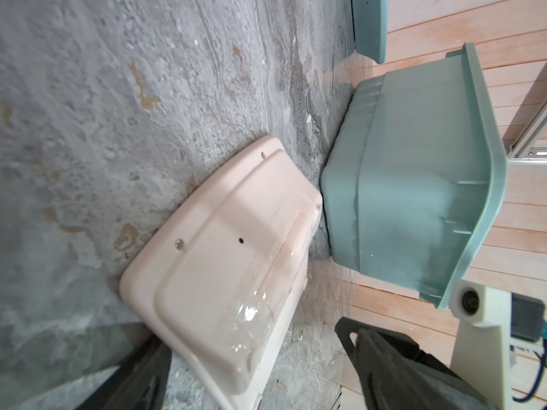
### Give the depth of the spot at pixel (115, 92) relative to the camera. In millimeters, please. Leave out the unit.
69

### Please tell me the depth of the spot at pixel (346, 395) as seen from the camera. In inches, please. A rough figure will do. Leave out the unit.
25

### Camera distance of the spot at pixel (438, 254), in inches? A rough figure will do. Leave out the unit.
9

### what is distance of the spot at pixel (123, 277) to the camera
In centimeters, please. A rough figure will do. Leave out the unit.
7

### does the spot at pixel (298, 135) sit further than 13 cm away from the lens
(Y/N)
Y

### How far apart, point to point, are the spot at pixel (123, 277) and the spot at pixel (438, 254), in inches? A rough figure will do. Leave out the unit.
10

